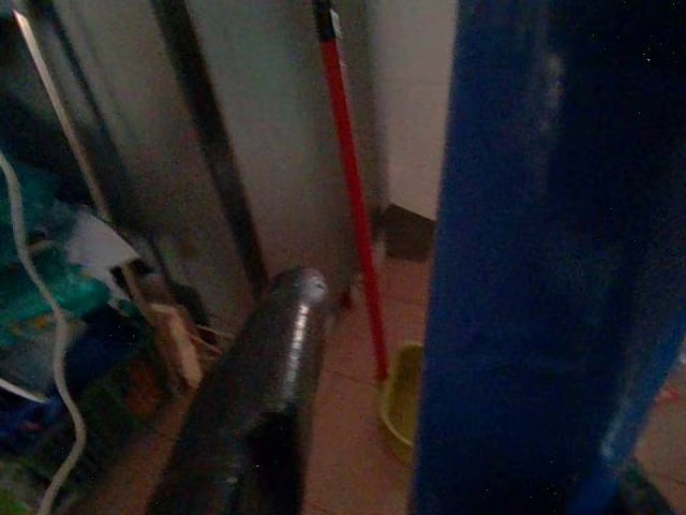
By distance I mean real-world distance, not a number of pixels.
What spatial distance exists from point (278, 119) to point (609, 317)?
2.552 ft

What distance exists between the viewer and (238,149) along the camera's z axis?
0.685m

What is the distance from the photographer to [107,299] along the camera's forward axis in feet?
2.208

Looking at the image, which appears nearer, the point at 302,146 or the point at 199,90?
the point at 199,90

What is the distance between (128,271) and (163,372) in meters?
0.255

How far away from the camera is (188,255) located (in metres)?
0.882

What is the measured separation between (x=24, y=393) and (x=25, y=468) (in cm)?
13.7

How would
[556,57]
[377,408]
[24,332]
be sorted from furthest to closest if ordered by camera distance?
[377,408] → [24,332] → [556,57]

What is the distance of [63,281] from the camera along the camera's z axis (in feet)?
2.109

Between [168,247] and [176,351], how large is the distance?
246mm

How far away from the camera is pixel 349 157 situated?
61.5cm

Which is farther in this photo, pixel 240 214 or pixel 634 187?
pixel 240 214

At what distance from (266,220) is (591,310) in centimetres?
75.7

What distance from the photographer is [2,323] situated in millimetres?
593

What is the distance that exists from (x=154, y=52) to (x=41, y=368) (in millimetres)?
521

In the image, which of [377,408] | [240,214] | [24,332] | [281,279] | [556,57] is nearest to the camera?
[556,57]

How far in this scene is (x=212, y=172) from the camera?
0.708 m

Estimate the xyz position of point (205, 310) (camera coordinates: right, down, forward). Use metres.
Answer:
(-0.317, 0.118, 0.983)

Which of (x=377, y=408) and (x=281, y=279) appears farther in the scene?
(x=377, y=408)

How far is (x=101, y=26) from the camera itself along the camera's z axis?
0.615 meters

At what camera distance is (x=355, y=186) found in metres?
0.639

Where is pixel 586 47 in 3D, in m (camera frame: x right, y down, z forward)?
(0.024, -0.021, 0.042)

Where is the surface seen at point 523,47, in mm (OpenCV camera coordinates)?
(18, -21, 44)
